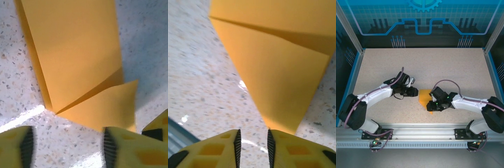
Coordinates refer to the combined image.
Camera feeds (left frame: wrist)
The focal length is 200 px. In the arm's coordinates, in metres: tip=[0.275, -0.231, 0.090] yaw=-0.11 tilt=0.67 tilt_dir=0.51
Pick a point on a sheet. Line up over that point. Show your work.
Sheet: pixel (73, 39)
Going straight down, the gripper lands at: (15, 97)
Error right in the picture: about 0.054 m
Error up in the picture: about 0.047 m
Picture right, in the arm's axes = (cos(yaw), sin(yaw)) = (cos(-0.11), sin(-0.11)) = (0.994, -0.110)
Picture up, in the arm's axes = (-sin(yaw), cos(yaw)) = (0.110, 0.994)
Move = error right * picture right + error up * picture up = 0.054 * (0.994, -0.110) + 0.047 * (0.110, 0.994) = (0.059, 0.041) m
New position = tip + move = (0.275, -0.231) + (0.059, 0.041) = (0.334, -0.190) m
Length of the move = sqrt(0.059^2 + 0.041^2) = 0.072 m
Lined up already (within 0.02 m)? 0.072 >= 0.02, so no
